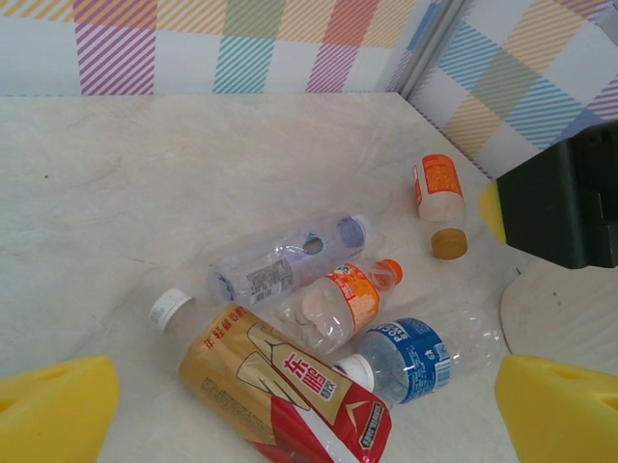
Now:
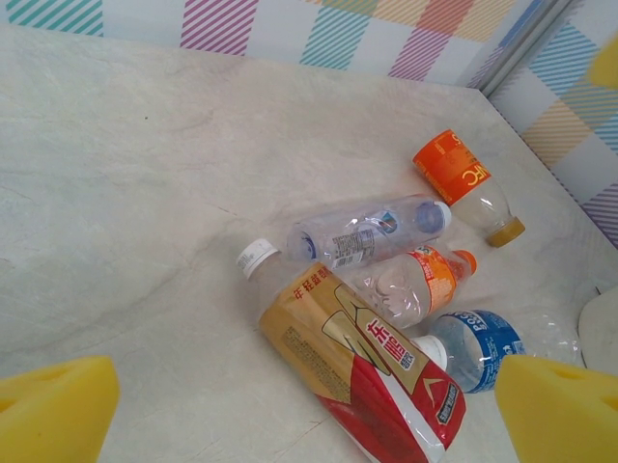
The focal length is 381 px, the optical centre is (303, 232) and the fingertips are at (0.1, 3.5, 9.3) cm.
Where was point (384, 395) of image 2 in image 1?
[306, 432]
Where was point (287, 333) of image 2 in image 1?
[204, 384]
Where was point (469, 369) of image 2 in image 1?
[398, 380]
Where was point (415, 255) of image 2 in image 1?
[333, 276]
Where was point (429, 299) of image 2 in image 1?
[351, 319]
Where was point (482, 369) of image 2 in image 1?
[407, 379]
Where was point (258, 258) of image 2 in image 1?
[169, 310]
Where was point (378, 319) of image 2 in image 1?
[295, 353]
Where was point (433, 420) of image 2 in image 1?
[356, 446]
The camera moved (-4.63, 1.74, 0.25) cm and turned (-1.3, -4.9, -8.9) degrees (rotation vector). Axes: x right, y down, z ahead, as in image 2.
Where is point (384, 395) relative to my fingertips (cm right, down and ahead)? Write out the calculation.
In image 1: (306, 432)
Lens distortion: small
With the camera's turn undone = (306, 432) rotated by (1.3, 4.9, 8.9) degrees = (308, 422)
Disparity in x = 308 − 384 = -76 px
Pixels from centre = 308 − 303 = 5 px
Depth = (focal length × move right − pixels from centre × move ahead) ÷ disparity = (381 × (-4.63) − 5 × 0.25) ÷ (-76) = (-1764.03 − 1.25) ÷ (-76) = -1765.28 ÷ (-76) = 23.2 cm
Right of the camera = (x − centre x) × depth ÷ focal length = (384 − 303) × 23.2 ÷ 381 = 4.9 cm
Down from the camera = (y − centre y) × depth ÷ focal length = (395 − 232) × 23.2 ÷ 381 = 9.9 cm
From the fingertips = (right, down, depth) − fingertips = (4.9, 9.9, 23.2) − (0.1, 3.5, 9.3) = (4.8, 6.4, 13.9) cm
If I closed now, would that point be between the fingertips? no
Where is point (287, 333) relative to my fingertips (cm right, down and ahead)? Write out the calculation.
In image 1: (204, 384)
Lens distortion: small
With the camera's turn undone = (204, 384) rotated by (1.3, 4.9, 8.9) degrees = (218, 357)
Disparity in x = 218 − 287 = -69 px
Pixels from centre = 218 − 303 = -85 px
Depth = (focal length × move right − pixels from centre × move ahead) ÷ disparity = (381 × (-4.63) − (-85) × 0.25) ÷ (-69) = (-1764.03 − (-21.25)) ÷ (-69) = -1742.78 ÷ (-69) = 25.3 cm
Right of the camera = (x − centre x) × depth ÷ focal length = (287 − 303) × 25.3 ÷ 381 = -1.1 cm
Down from the camera = (y − centre y) × depth ÷ focal length = (333 − 232) × 25.3 ÷ 381 = 6.7 cm
From the fingertips = (right, down, depth) − fingertips = (-1.1, 6.7, 25.3) − (0.1, 3.5, 9.3) = (-1.2, 3.2, 16.0) cm
If I closed now, would that point be between the fingertips? no
